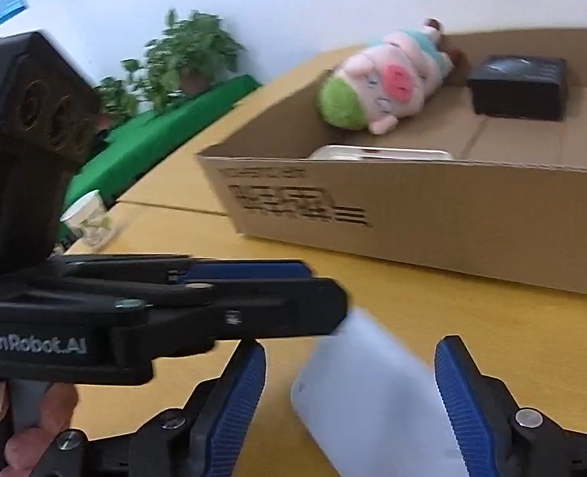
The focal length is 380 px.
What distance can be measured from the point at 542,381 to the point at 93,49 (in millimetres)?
2611

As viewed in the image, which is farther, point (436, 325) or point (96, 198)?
point (96, 198)

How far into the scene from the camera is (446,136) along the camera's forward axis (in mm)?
345

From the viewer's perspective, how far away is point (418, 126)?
0.385 m

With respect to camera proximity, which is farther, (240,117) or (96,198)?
(240,117)

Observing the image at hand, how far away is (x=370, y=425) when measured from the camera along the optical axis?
13.6cm

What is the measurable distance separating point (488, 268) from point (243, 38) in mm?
1312

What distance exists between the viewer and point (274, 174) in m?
0.254

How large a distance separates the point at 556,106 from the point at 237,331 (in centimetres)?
36.0

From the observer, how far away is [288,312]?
0.107m

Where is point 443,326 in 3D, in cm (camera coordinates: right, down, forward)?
(8.3, 4.9, 19.5)

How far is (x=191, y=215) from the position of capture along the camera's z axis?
45.9 centimetres

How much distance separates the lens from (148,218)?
0.523 meters

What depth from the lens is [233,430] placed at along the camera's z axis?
0.086 m

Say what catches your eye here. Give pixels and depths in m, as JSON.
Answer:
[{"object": "paper cup", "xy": [88, 220], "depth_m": 0.501}]

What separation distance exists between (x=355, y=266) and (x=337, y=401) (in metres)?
0.125

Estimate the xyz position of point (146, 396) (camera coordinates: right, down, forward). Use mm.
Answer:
(-111, 114, 246)

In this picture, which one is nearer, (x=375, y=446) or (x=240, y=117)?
(x=375, y=446)
